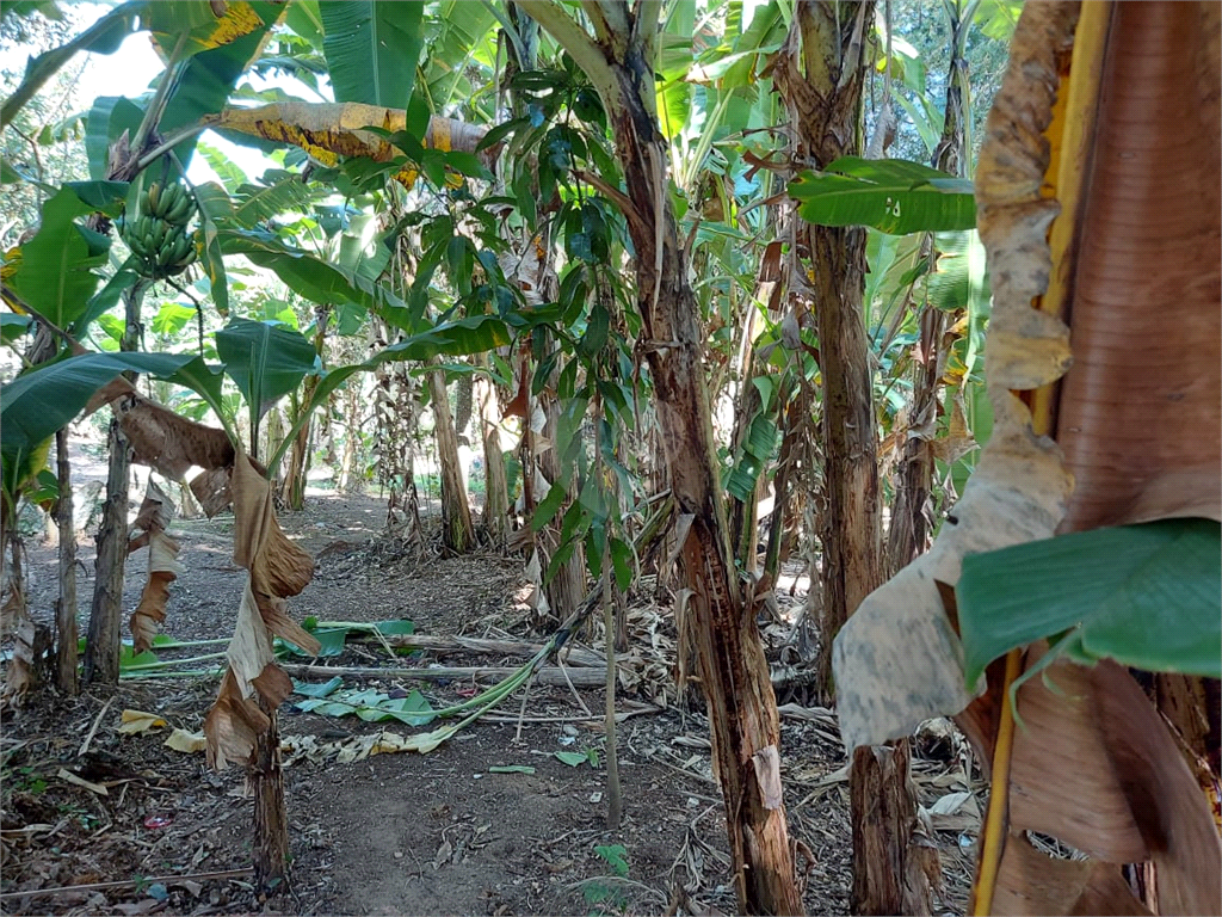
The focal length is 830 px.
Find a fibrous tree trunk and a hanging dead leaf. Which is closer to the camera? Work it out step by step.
Fibrous tree trunk: at (112, 535), depth ≈ 449.7 cm
Hanging dead leaf: at (255, 619), depth ≈ 295.4 cm
Compare the depths: 295.4 < 449.7
Closer to the camera: hanging dead leaf
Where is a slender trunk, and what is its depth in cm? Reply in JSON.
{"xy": [609, 638], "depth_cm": 366.4}
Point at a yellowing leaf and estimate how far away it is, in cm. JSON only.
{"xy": [346, 131], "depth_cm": 424.9}
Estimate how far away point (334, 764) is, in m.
4.20
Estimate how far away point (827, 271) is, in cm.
268.0
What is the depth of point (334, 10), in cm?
419.3
